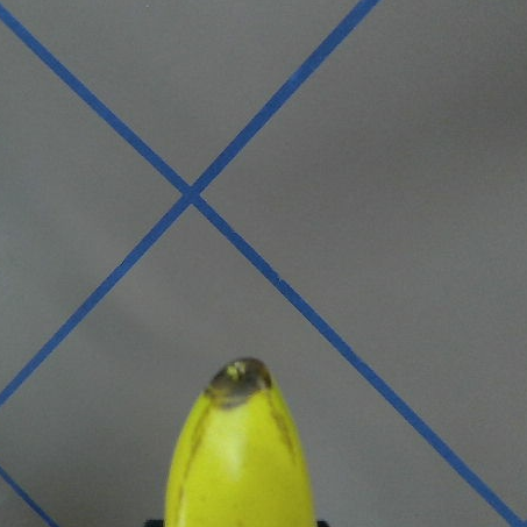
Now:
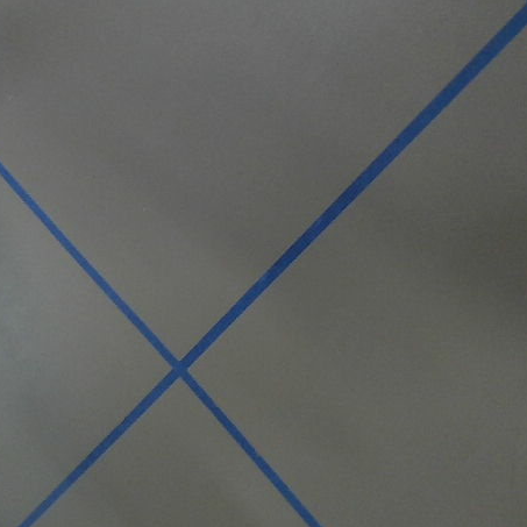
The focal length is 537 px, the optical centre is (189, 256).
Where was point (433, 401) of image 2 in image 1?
[479, 198]
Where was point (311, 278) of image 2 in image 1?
[351, 71]
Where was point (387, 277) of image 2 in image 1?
[440, 61]
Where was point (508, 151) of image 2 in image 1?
out of view
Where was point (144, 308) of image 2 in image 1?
[148, 128]
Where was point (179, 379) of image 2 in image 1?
[191, 205]
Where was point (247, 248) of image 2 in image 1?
[276, 41]
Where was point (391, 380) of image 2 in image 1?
[435, 180]
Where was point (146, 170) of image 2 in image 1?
out of view
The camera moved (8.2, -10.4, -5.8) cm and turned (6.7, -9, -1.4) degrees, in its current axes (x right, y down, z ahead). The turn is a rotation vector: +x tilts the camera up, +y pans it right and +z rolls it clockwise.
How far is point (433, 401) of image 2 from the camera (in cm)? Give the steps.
Match in image 1: (479, 198)
Lens distortion: small
With the camera's turn undone = (479, 198) rotated by (-6.7, 9, 1.4) degrees = (598, 267)
Shift in x = 598 - 433 = 165 px
Pixels from centre = 598 - 189 = 409 px
Depth = (focal length * move right - pixels from centre * move ahead) / shift = (537 * 8.2 - 409 * (-5.8)) / 165 = (4403.4 - (-2372.2)) / 165 = 6775.6 / 165 = 41.1 cm
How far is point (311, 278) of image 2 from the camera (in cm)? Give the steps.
Match in image 1: (351, 71)
Lens distortion: small
With the camera's turn undone = (351, 71) rotated by (-6.7, 9, 1.4) degrees = (445, 135)
Shift in y = 135 - 278 = -143 px
Pixels from centre = 135 - 256 = -121 px
Depth = (focal length * move down - pixels from centre * move ahead) / shift = (537 * (-10.4) - (-121) * (-5.8)) / (-143) = (-5584.8 - 701.8) / (-143) = -6286.6 / (-143) = 44.0 cm
